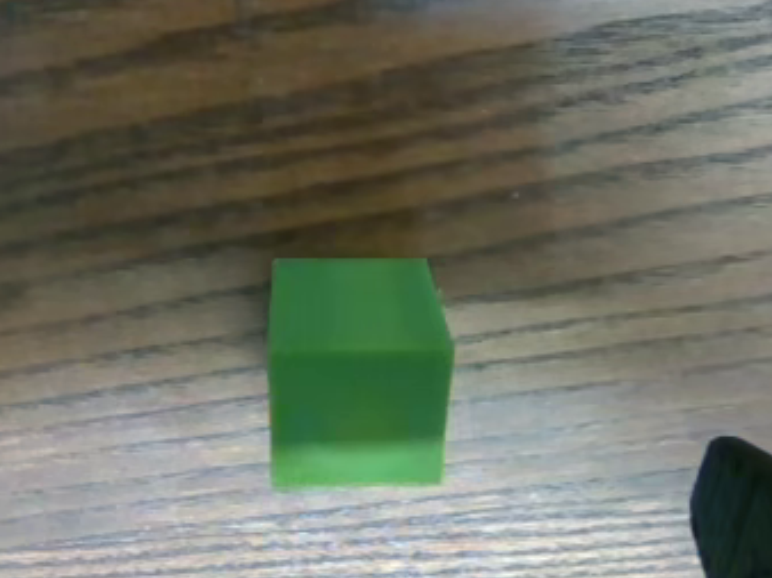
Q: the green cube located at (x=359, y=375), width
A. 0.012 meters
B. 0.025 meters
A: B.
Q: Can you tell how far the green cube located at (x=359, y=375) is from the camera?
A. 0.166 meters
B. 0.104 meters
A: B.
